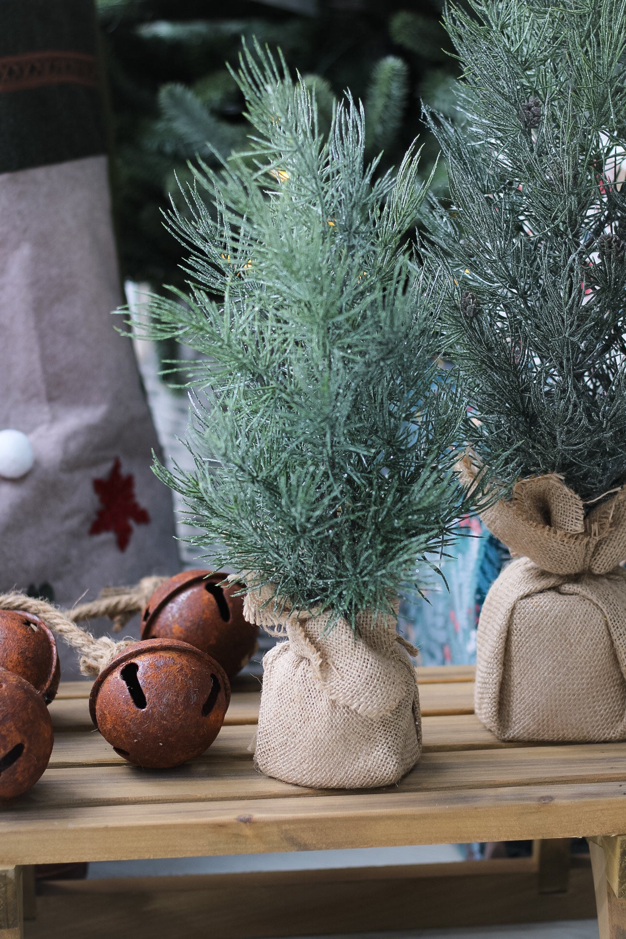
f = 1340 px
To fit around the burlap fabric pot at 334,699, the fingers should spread 9 cm.
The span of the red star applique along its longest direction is 8 cm.
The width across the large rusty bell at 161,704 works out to 8 cm.
